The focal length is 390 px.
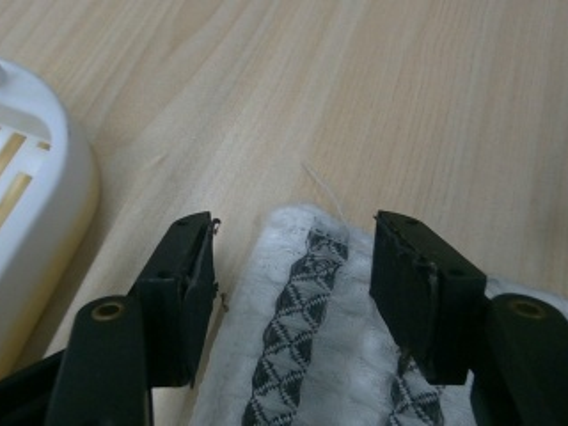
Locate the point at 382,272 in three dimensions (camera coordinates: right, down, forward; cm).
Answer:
(2.2, 1.4, 9.0)

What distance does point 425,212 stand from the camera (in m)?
0.13

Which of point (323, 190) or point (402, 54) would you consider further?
point (402, 54)

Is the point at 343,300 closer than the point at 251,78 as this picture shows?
Yes

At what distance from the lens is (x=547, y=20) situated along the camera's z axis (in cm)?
16.6

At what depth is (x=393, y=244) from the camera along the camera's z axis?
0.278 ft

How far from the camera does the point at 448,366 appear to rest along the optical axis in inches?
2.73

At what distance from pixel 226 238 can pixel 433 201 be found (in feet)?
0.23

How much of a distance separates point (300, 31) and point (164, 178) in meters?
0.08

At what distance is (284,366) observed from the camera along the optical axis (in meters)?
0.10

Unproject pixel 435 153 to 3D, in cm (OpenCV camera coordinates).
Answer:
(5.3, -2.1, 13.8)

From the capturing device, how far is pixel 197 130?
13.2cm

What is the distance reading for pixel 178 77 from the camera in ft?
0.46

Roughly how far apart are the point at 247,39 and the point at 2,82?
85mm

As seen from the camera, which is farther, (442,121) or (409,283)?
(442,121)

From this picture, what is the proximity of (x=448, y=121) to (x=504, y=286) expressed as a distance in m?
0.06

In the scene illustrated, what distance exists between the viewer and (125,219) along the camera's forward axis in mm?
118
